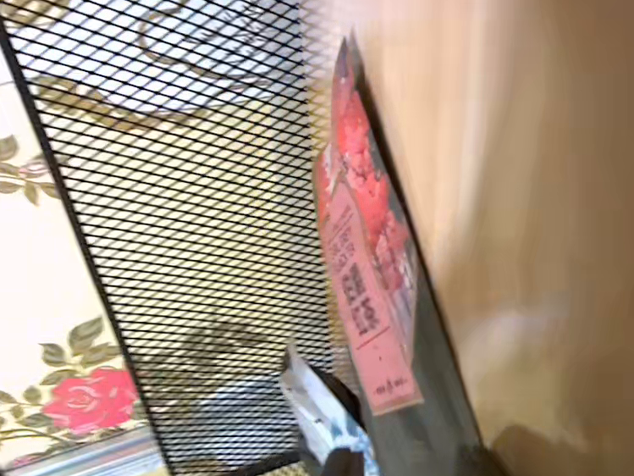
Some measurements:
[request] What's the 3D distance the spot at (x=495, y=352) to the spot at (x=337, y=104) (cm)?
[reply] about 7.0 centimeters
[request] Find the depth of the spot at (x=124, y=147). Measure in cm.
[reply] about 49.2 centimeters
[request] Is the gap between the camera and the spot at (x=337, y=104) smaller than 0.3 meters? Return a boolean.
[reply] true
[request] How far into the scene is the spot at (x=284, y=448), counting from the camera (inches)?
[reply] about 33.3 inches
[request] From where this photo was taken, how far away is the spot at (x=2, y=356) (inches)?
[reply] about 25.3 inches
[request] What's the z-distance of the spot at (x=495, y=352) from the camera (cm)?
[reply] about 9.4 centimeters
